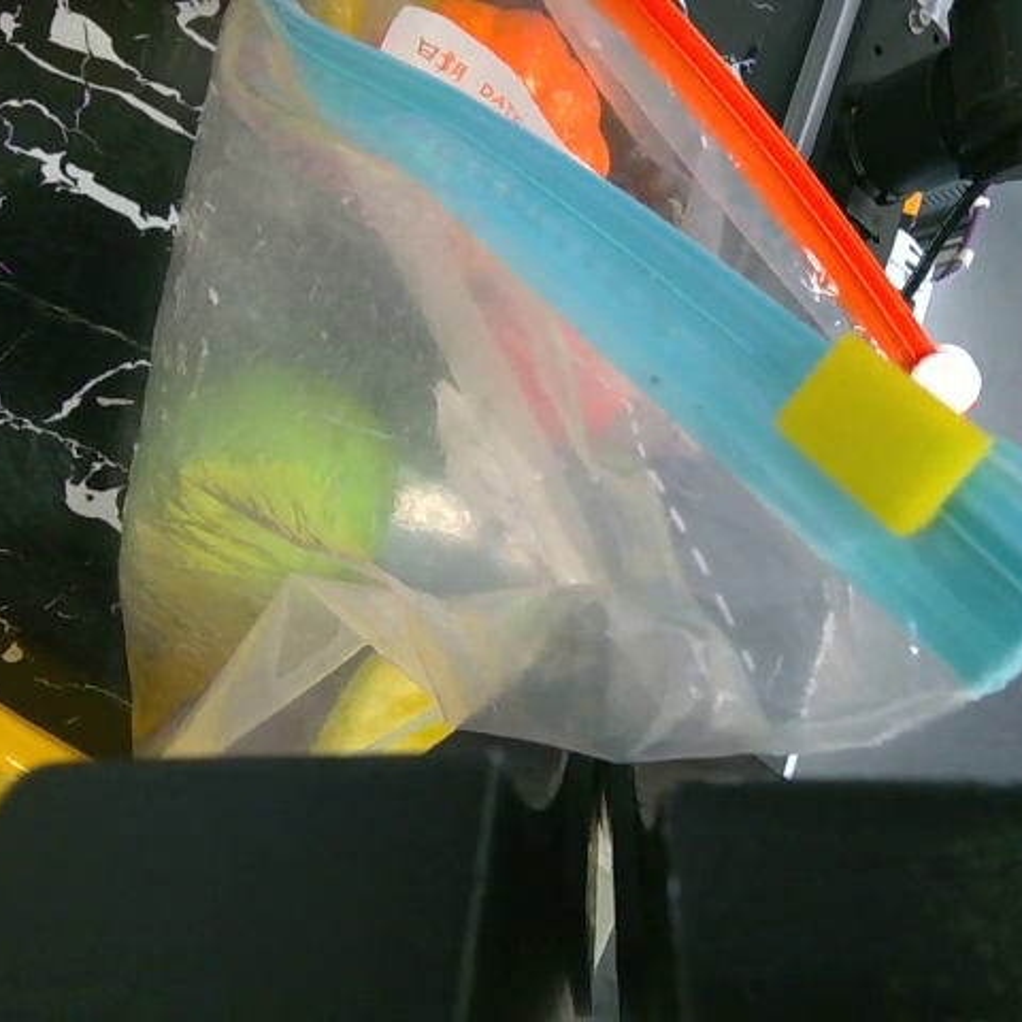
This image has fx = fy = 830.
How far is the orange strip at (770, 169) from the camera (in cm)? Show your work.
Actual span ≈ 1.1 cm
Edges: (753, 184), (795, 150)
Apparent span = √((795 - 753)² + (184 - 150)²) = 54 px
Distance from the camera = focal length × actual span / apparent span = 830 × 1.1 / 54 = 16.9 cm
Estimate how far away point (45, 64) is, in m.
0.28
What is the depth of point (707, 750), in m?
0.07
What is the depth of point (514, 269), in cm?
8.8
